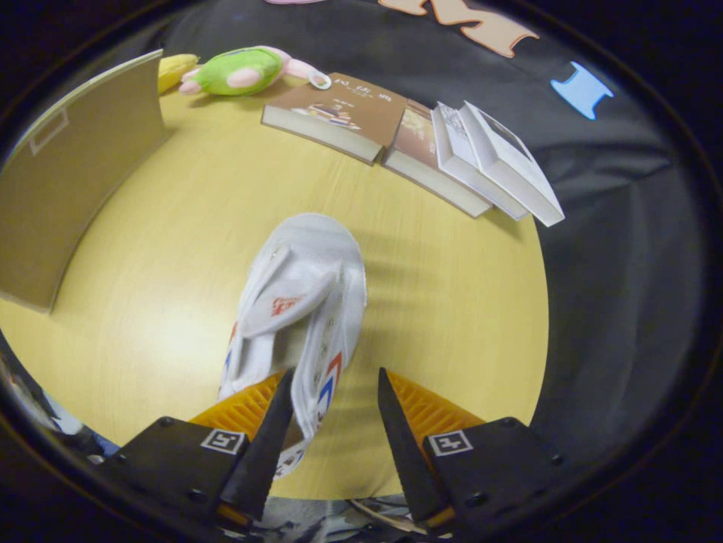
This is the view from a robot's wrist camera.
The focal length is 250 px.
Which one is less deep in the scene, the point at column 144, row 363 or the point at column 363, row 179? Format: JSON Answer: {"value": "point at column 144, row 363"}
Would the point at column 481, row 394 be more than 0.1 meters from the camera in this shot? Format: JSON Answer: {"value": true}
How far does the point at column 388, row 200 lie from the point of view of this shot? (in m) Format: JSON Answer: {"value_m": 0.280}
The point at column 378, row 345 is how far from the camera? (in m) Format: JSON Answer: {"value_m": 0.212}
